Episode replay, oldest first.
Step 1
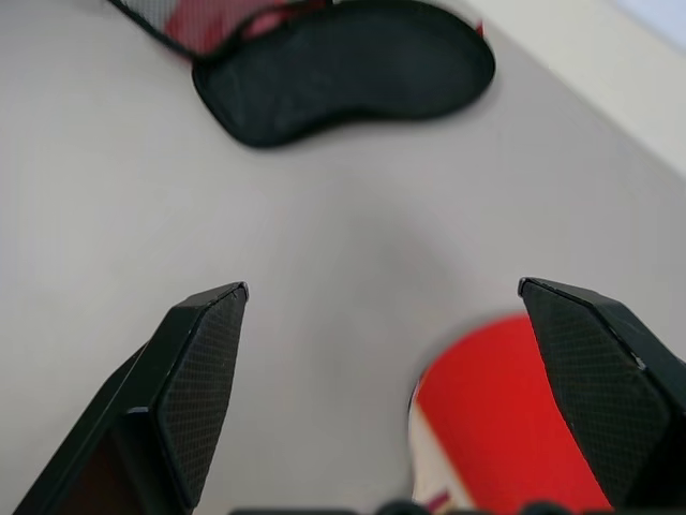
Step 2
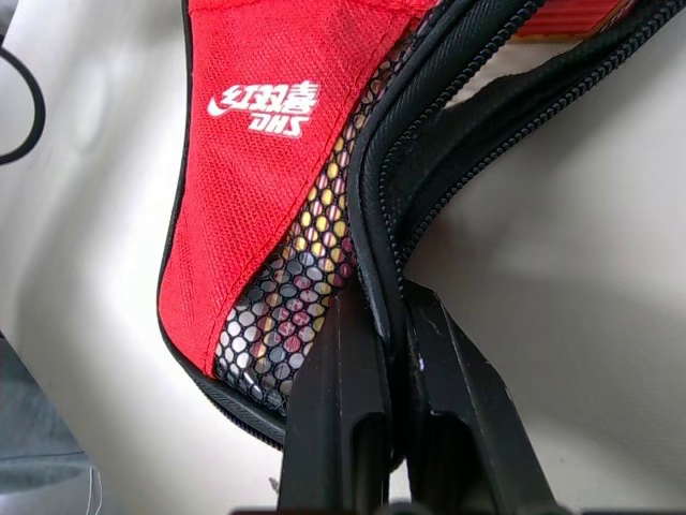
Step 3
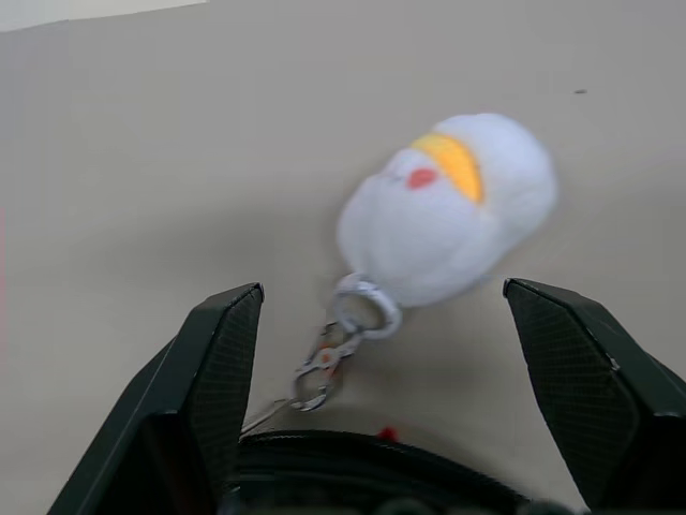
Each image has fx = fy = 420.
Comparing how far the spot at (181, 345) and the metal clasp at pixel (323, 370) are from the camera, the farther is the metal clasp at pixel (323, 370).
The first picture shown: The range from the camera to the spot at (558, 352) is 3.5 inches.
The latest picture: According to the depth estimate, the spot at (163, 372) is 2.6 inches from the camera.
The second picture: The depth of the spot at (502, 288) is 4.0 inches.
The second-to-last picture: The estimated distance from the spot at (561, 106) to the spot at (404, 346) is 2.5 inches.
